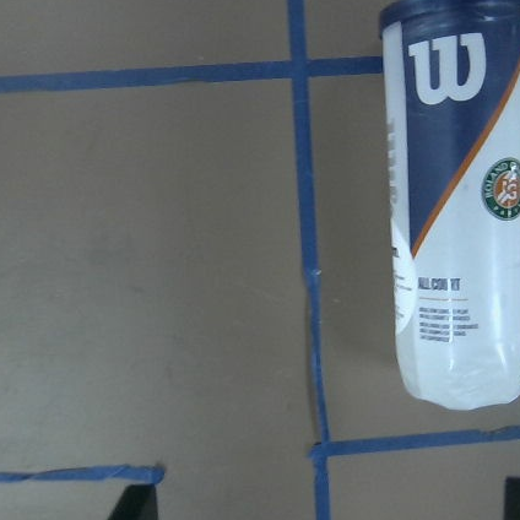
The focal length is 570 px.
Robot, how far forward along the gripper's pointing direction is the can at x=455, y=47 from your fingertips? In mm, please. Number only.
129

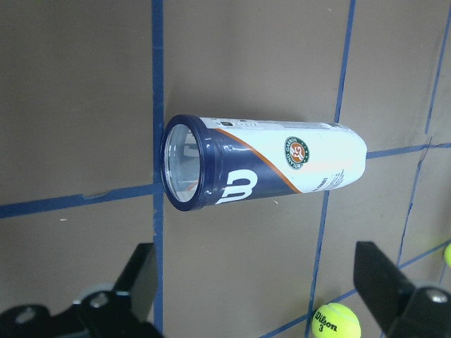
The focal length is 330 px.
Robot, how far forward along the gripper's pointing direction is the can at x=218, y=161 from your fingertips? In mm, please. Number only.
89

